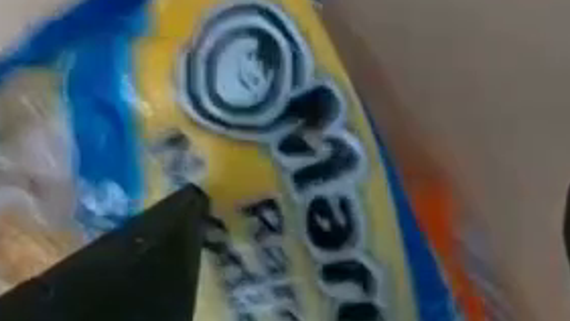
Estimate how far from the lens point (548, 66) is. Answer in mm. Answer in JSON. Answer: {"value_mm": 124}
What's the depth of point (368, 59) in this frame? Answer in mm. Answer in JSON. Answer: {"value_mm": 136}
How far from the camera would you say point (477, 61) is? Answer in mm. Answer in JSON. Answer: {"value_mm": 129}
Which object has the greater depth, point (126, 23) or point (394, 31)? Answer in JSON. Answer: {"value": "point (394, 31)"}
Estimate the distance between the camera and point (502, 210). Answer in mm. Answer in JSON. Answer: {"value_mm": 139}
